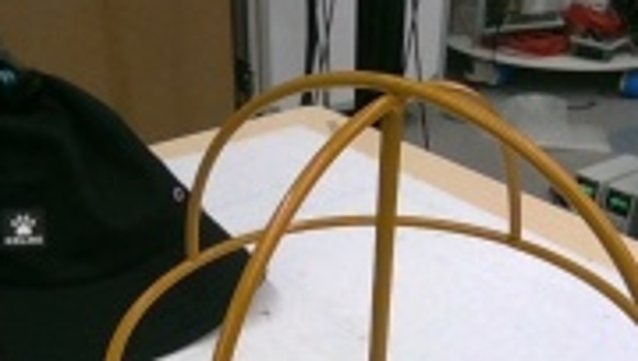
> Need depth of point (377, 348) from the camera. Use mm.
Approximately 219 mm.
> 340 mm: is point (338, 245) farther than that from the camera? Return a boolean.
true
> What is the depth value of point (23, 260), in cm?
Estimated at 53.1 cm.
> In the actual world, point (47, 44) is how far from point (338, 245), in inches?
About 65.3 in.
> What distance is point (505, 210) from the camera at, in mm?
The depth is 709 mm.
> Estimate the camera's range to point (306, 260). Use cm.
62.0 cm, roughly.
